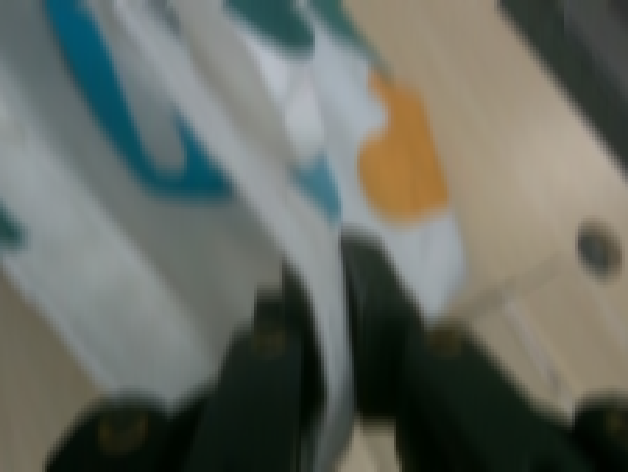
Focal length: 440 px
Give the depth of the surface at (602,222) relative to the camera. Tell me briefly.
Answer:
Depth: 438 mm.
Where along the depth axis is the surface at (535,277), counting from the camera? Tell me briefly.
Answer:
405 mm, roughly.
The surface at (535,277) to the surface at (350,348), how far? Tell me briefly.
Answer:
It's about 373 mm.
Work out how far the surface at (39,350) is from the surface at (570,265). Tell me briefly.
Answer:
Close to 445 mm.
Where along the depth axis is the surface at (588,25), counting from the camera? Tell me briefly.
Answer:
About 1459 mm from the camera.
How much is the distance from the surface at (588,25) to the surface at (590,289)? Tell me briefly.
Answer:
approx 1417 mm
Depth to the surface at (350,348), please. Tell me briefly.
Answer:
83 mm.
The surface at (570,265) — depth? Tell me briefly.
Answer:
About 415 mm from the camera.
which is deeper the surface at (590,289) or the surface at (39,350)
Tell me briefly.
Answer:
The surface at (590,289) is farther.
